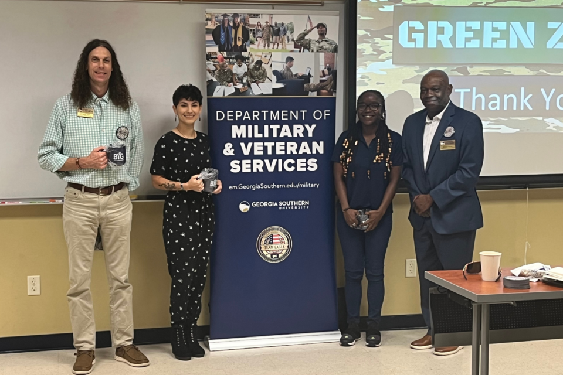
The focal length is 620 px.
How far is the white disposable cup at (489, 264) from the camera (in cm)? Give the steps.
Opposite edges: (490, 251), (490, 281)
True span ~ 12.4 cm
Span in pixels = 281 - 251 = 30 px
Distance = focal length * true span / span in pixels = 620 * 12.4 / 30 = 256.3 cm
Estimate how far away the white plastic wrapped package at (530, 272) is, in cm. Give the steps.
Opposite edges: (513, 275), (550, 266)
True span ~ 15.9 cm
Span in pixels = sqrt((550 - 513)**2 + (275 - 266)**2) = 38 px
Distance = focal length * true span / span in pixels = 620 * 15.9 / 38 = 259.4 cm
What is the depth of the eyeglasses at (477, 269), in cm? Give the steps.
Opposite edges: (462, 269), (501, 272)
True span ~ 16.7 cm
Span in pixels = sqrt((501 - 462)**2 + (272 - 269)**2) = 39 px
Distance = focal length * true span / span in pixels = 620 * 16.7 / 39 = 265.5 cm
